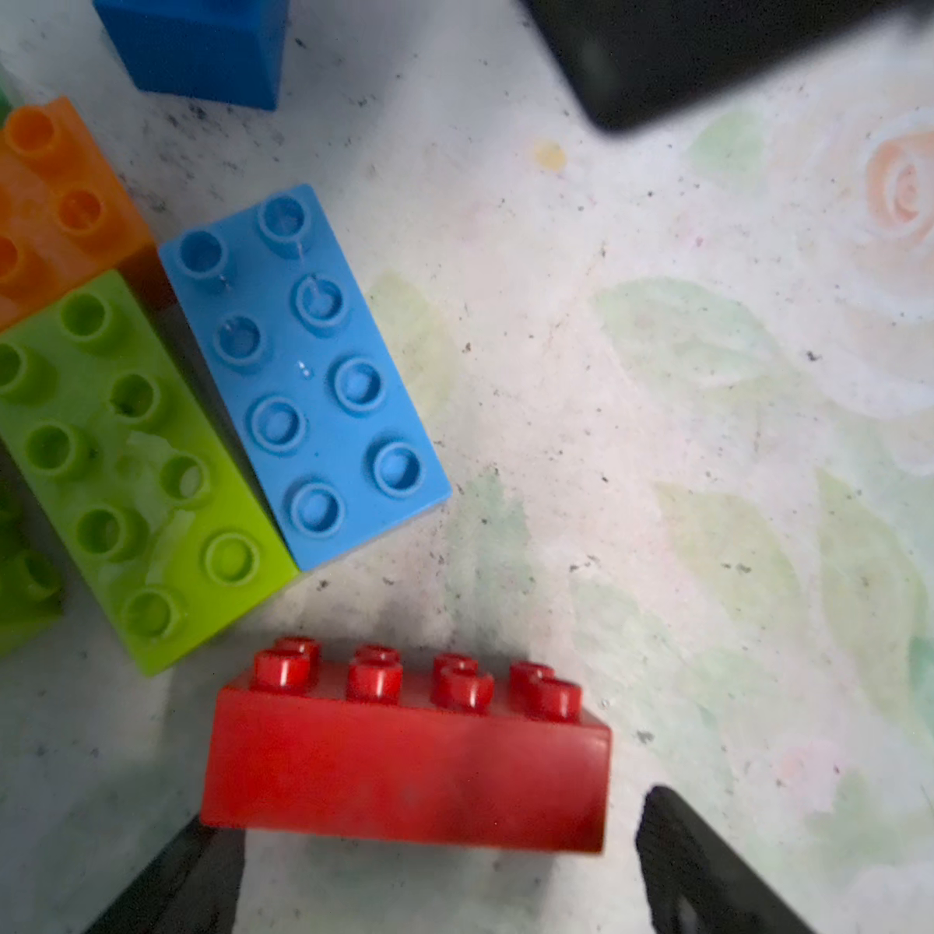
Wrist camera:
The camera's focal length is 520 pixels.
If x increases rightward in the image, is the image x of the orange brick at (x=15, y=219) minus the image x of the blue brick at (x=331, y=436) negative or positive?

negative

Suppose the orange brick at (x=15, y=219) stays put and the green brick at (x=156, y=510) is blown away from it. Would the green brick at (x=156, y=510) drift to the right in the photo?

yes

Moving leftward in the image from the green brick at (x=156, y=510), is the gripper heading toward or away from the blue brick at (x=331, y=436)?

away from

